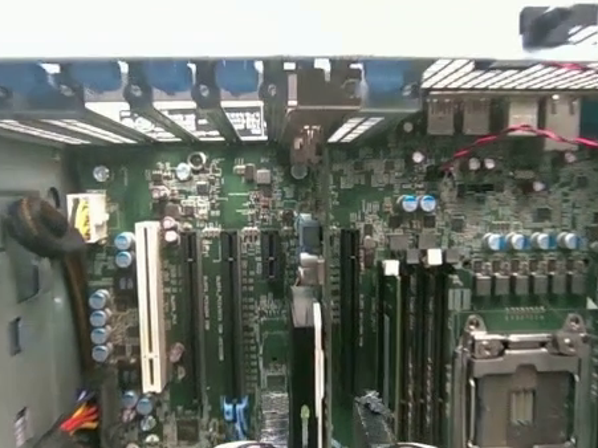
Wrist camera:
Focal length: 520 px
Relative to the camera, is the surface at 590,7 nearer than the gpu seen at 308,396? yep
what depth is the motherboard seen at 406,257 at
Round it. approximately 26 cm
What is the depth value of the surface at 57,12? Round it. approximately 12 cm
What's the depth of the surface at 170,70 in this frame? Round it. approximately 15 cm
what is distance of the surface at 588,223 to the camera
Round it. approximately 28 cm
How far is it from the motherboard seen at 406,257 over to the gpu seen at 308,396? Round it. approximately 9 cm
